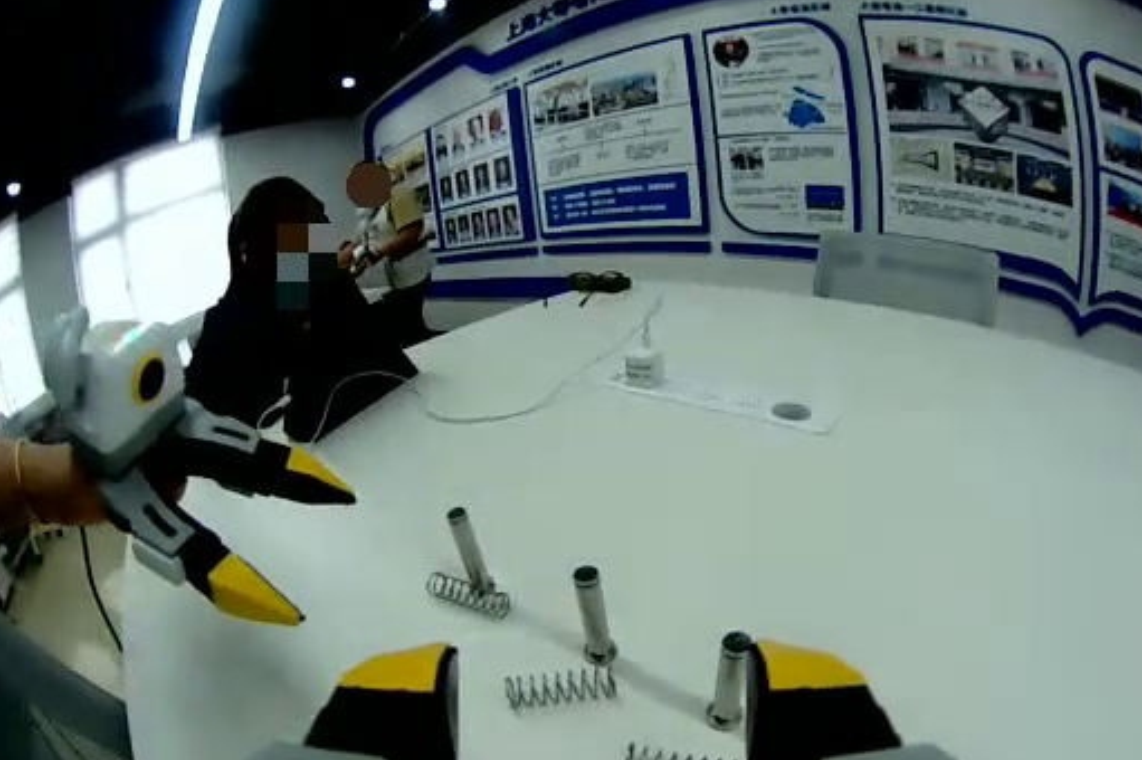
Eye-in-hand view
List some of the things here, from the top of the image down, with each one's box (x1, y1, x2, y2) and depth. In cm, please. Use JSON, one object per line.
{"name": "gray chair", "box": [813, 232, 999, 326], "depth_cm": 74.5}
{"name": "eyeglasses", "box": [570, 270, 632, 306], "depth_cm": 108.5}
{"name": "small white bottle", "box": [626, 320, 664, 389], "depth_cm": 50.6}
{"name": "silver metal pin", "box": [447, 507, 496, 595], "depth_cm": 24.0}
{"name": "silver metal pin", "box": [572, 566, 617, 666], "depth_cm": 21.1}
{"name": "metal spring", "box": [427, 572, 512, 619], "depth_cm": 25.3}
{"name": "silver metal pin", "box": [706, 630, 753, 731], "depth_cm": 16.7}
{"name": "metal spring", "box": [503, 666, 617, 711], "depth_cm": 20.0}

